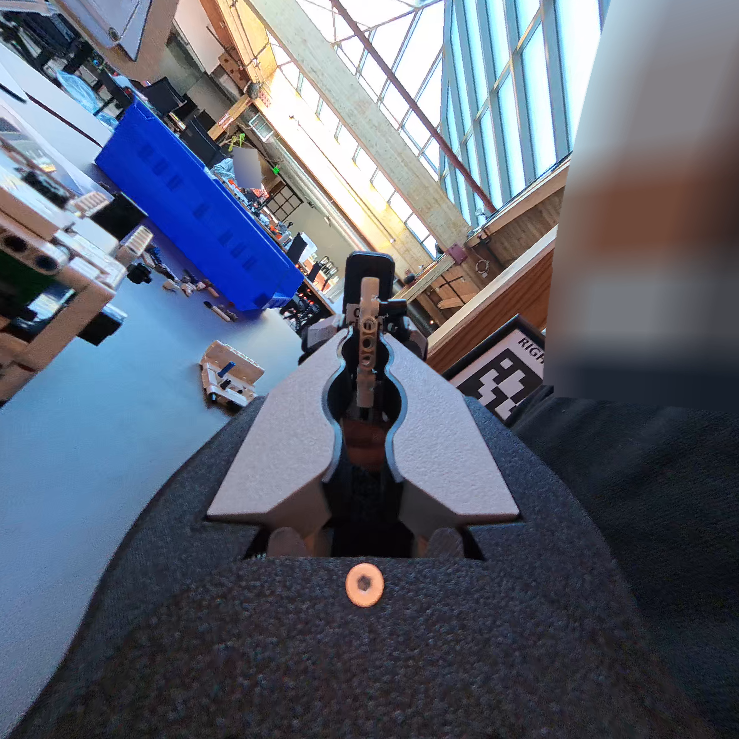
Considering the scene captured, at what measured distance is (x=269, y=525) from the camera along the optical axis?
0.063 metres

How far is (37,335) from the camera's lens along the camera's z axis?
11.9cm

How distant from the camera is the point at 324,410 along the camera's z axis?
91mm

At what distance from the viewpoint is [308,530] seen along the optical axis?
7.0 cm

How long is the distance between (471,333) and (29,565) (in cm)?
88.3

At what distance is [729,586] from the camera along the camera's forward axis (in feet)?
0.474

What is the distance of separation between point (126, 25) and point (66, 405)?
20.21 inches

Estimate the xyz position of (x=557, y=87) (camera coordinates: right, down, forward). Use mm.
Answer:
(2355, -3529, 3876)

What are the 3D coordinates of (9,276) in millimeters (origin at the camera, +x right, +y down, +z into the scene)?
(-126, -33, 109)

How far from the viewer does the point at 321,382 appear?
102 millimetres

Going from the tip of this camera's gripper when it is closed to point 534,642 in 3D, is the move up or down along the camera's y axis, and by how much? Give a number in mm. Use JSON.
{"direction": "down", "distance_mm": 53}

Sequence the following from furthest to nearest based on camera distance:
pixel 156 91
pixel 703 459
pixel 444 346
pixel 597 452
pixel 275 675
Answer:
1. pixel 156 91
2. pixel 444 346
3. pixel 597 452
4. pixel 703 459
5. pixel 275 675

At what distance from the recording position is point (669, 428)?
20.7cm

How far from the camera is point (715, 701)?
0.406ft

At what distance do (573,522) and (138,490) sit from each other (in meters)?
0.169

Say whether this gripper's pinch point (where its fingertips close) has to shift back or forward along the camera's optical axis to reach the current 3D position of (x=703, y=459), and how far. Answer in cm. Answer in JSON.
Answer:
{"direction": "forward", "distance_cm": 3.1}

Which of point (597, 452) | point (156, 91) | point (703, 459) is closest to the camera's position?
point (703, 459)

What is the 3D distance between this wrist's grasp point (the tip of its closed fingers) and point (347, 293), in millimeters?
149

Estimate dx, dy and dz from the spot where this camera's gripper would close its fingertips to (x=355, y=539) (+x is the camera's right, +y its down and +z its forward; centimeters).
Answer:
(-1.1, 14.4, 8.3)

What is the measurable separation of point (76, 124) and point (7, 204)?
0.591 meters

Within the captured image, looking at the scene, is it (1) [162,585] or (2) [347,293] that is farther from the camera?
(2) [347,293]

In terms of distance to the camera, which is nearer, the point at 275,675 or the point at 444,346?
the point at 275,675

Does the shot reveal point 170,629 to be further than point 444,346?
No

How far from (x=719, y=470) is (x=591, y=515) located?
7.2cm

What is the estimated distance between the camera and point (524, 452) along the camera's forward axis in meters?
0.078

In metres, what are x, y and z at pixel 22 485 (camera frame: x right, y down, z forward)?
(-0.122, 0.041, 0.109)

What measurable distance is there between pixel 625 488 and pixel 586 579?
20.4cm
